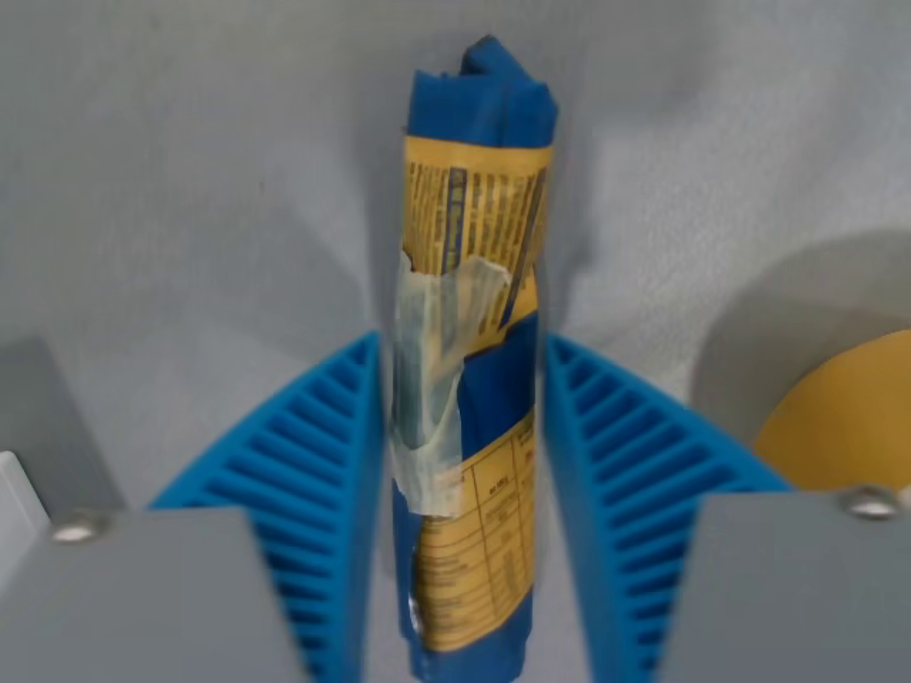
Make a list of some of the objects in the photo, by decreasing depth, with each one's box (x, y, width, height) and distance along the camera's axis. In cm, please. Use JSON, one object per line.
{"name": "white plastic object", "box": [0, 451, 48, 141], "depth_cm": 21.7}
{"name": "yellow round object", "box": [754, 332, 157, 159], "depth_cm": 19.2}

